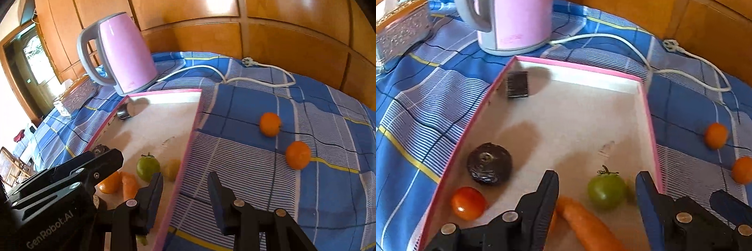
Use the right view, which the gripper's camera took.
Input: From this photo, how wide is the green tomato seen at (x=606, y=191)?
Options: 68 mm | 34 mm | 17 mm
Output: 34 mm
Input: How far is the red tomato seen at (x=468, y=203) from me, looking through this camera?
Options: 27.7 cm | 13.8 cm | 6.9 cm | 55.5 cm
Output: 13.8 cm
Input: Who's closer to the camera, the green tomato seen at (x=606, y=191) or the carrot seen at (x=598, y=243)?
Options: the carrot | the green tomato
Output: the carrot
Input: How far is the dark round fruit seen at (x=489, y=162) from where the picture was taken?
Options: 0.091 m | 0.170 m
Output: 0.170 m
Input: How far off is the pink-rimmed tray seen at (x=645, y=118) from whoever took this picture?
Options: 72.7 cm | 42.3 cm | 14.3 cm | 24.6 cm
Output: 24.6 cm
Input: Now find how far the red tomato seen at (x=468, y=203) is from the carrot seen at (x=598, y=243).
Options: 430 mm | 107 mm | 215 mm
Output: 107 mm
